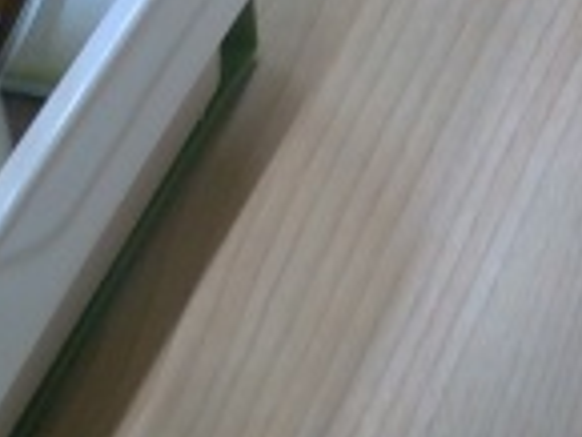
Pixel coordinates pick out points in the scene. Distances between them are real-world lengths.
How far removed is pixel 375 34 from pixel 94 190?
92 millimetres

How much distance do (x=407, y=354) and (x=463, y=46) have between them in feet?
0.241

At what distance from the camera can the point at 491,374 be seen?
5.72 inches

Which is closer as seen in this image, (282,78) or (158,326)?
(158,326)

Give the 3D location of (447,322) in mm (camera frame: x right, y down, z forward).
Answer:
(27, 18, 154)

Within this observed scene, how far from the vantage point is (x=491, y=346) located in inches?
5.83

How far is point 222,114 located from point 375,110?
38mm

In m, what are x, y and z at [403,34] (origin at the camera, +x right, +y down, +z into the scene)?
(0.025, -0.041, 0.202)

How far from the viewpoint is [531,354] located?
14.4cm

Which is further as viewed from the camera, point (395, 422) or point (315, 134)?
point (315, 134)

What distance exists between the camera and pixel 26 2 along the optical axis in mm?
151

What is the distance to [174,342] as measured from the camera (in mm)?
178

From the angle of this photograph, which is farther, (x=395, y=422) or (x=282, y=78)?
(x=282, y=78)

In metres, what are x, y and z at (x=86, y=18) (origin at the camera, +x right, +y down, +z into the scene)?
(-0.037, -0.036, 0.157)

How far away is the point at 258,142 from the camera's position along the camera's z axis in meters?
0.202

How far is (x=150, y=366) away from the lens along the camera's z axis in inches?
6.95

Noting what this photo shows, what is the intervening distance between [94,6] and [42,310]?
0.187 feet

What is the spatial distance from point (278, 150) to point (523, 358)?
0.252 feet

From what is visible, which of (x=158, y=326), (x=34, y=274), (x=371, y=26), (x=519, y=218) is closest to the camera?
(x=34, y=274)

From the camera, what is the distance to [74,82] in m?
0.131

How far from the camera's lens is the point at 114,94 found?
0.137 meters

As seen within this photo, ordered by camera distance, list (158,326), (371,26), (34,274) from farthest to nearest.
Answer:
(371,26) → (158,326) → (34,274)

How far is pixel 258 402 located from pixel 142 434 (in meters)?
0.025
